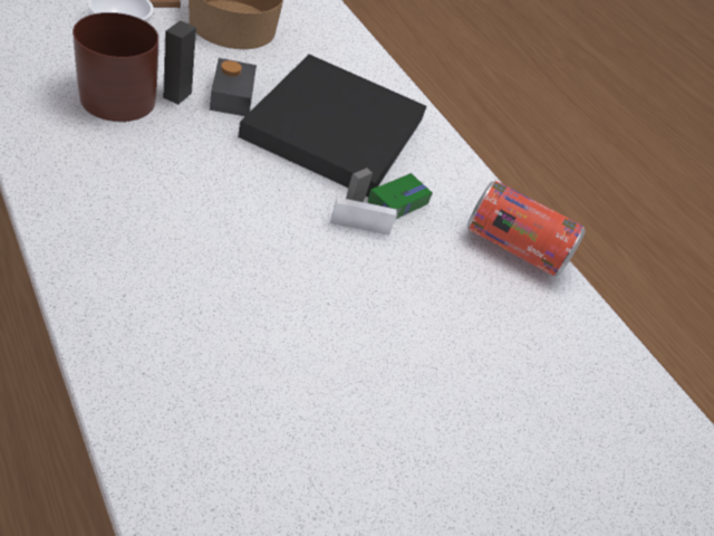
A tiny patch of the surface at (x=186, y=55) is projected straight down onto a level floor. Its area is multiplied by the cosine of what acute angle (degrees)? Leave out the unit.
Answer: 90
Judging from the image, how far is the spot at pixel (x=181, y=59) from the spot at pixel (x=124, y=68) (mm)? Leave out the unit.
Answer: 77
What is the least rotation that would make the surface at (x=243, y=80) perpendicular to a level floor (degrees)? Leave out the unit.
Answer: 89
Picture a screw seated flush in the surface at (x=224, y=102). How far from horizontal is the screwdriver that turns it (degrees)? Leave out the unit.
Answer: 0
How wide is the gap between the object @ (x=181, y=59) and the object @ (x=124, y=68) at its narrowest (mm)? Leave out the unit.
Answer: 7
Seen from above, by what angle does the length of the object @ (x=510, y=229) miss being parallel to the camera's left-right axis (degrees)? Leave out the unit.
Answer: 29
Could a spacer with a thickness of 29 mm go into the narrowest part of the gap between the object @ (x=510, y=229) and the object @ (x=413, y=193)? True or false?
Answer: True.
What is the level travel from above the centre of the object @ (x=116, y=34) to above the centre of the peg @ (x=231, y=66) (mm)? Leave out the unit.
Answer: 142
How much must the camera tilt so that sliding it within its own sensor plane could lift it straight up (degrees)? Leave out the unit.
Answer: 46
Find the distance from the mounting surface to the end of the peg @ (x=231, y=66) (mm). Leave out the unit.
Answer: 7
